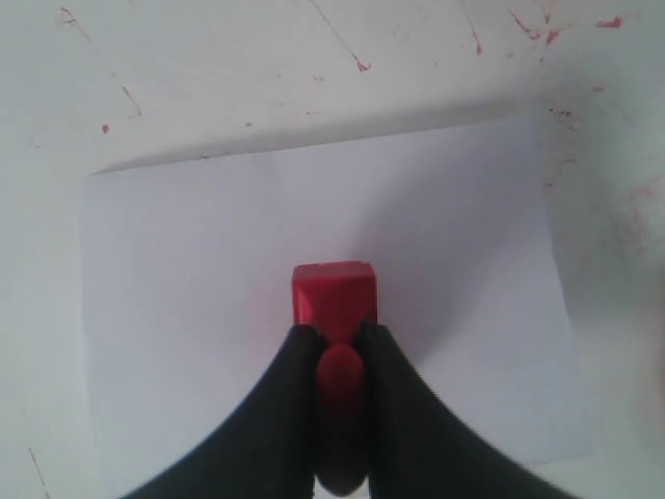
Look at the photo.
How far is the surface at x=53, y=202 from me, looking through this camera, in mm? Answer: 164 mm
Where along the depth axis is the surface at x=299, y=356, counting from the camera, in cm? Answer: 9.8 cm
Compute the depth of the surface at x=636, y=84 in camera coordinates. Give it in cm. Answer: 17.8 cm
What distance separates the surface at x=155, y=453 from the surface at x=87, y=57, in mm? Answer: 129 mm
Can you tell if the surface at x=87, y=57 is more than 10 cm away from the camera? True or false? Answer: true
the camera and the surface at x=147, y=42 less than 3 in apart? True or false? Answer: false
